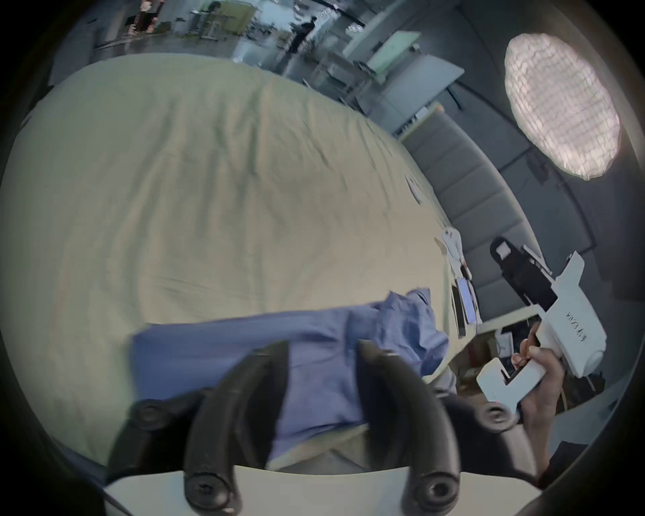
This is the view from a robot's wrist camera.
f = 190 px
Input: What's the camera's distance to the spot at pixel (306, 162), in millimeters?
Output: It's roughly 346 millimeters from the lens.
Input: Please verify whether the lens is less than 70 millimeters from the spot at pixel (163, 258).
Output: no
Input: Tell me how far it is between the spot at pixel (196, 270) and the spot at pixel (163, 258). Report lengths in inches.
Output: About 1.5 inches, straight-line.
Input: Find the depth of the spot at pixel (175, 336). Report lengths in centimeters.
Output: Its depth is about 13.0 centimeters.
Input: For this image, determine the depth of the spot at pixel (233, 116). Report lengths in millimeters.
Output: I'd say 289 millimeters.
